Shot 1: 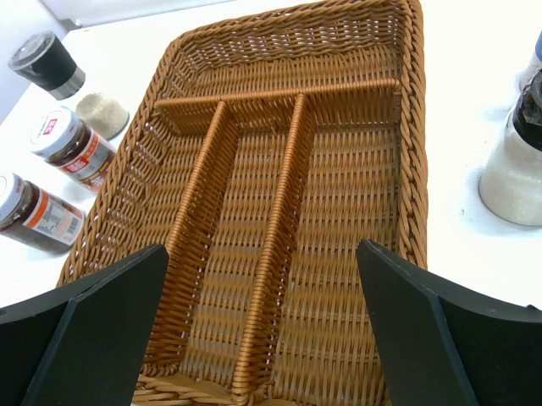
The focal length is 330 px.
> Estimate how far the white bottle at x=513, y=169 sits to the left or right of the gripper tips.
right: 16.2cm
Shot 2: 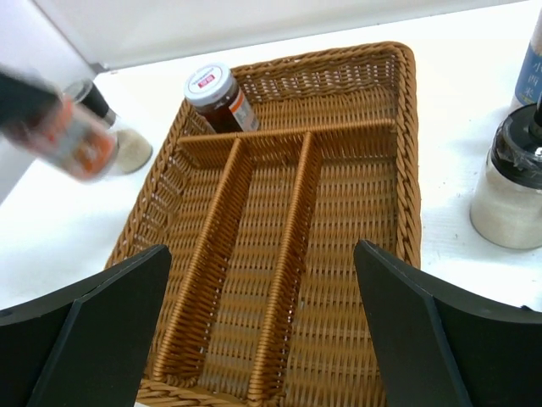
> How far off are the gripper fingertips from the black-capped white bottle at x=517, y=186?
18.5cm
